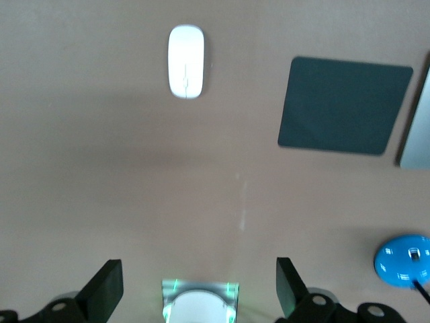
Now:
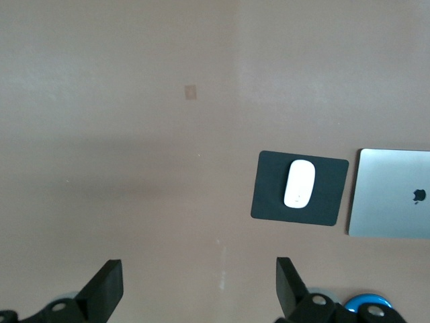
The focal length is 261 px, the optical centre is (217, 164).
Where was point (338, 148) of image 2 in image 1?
[401, 49]
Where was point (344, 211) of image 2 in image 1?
[397, 137]
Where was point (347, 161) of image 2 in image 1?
[410, 69]
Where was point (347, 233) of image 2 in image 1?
[397, 165]
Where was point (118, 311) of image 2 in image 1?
[129, 251]
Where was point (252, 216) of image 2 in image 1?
[279, 144]
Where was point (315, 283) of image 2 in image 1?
[350, 222]
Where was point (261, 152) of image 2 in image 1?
[294, 59]
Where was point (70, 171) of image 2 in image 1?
[52, 92]
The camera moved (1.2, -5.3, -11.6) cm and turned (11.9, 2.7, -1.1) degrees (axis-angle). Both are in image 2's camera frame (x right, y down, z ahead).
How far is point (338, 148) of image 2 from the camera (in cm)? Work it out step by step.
Match in image 1: (401, 49)
Lens distortion: small
With the camera's turn undone = (401, 49) rotated by (-11.9, -2.7, 1.1) degrees = (374, 115)
Disparity in x = 374 − 338 = 36 px
Pixels from centre = 374 − 217 = 157 px
Depth = (focal length × move right − pixels from centre × move ahead) / disparity = (261 × 1.2 − 157 × (-11.6)) / 36 = (313.2 − (-1821.2)) / 36 = 2134.4 / 36 = 59.3 cm
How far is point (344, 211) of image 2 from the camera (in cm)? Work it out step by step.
Match in image 1: (397, 137)
Lens distortion: small
With the camera's turn undone = (397, 137) rotated by (-11.9, -2.7, 1.1) degrees = (380, 195)
Disparity in x = 380 − 344 = 36 px
Pixels from centre = 380 − 217 = 163 px
Depth = (focal length × move right − pixels from centre × move ahead) / disparity = (261 × 1.2 − 163 × (-11.6)) / 36 = (313.2 − (-1890.8)) / 36 = 2204 / 36 = 61.2 cm
